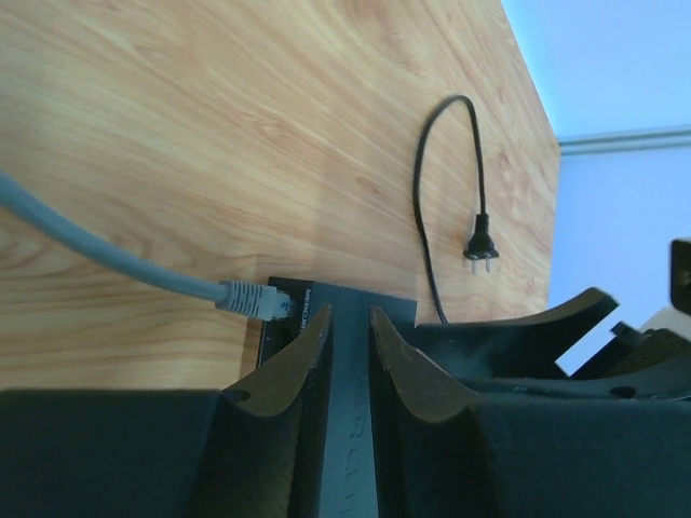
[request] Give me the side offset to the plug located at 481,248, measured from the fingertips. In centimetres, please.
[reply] right by 11.5 centimetres
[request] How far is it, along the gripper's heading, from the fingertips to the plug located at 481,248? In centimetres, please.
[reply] 17.4 centimetres
